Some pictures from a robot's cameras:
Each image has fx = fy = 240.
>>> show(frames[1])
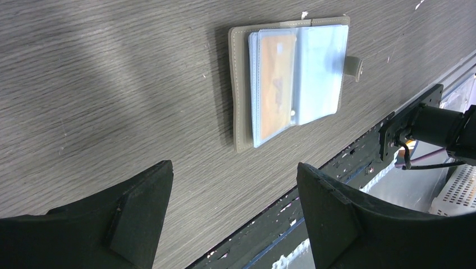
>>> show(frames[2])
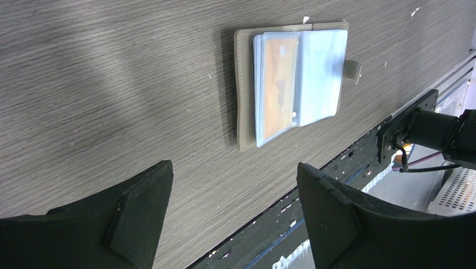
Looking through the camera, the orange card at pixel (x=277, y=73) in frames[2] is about 21.0 centimetres away.
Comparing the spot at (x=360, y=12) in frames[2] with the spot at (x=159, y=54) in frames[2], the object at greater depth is the spot at (x=360, y=12) in frames[2].
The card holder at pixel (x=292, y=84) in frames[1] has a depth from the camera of 23.1 centimetres.
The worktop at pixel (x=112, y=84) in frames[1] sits 15.6 centimetres from the camera.
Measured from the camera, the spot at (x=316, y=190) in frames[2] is 11.0 centimetres away.
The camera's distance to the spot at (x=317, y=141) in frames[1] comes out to 30.6 centimetres.
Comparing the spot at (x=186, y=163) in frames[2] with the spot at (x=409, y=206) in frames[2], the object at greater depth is the spot at (x=409, y=206) in frames[2].
